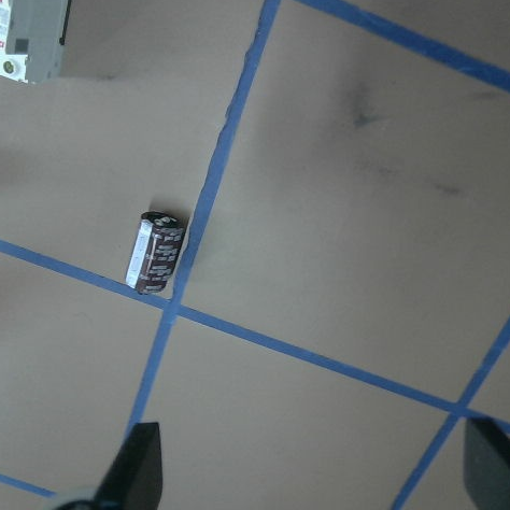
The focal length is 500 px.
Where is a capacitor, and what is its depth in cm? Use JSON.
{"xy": [160, 230], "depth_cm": 33.3}
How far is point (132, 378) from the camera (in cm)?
41.2
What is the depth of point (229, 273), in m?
0.372
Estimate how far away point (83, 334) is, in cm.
40.1
